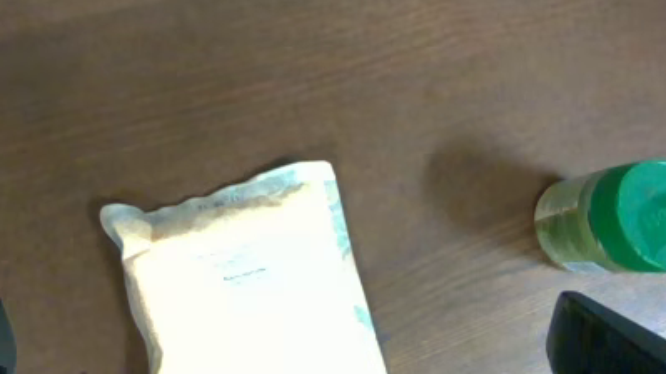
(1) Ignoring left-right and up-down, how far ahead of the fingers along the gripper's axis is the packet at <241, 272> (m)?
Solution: 0.19 m
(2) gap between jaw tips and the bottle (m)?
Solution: 0.29 m
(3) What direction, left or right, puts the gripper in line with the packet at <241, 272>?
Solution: left
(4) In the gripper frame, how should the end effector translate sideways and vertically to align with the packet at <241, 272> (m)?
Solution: 0.03 m to the left, then 0.15 m down
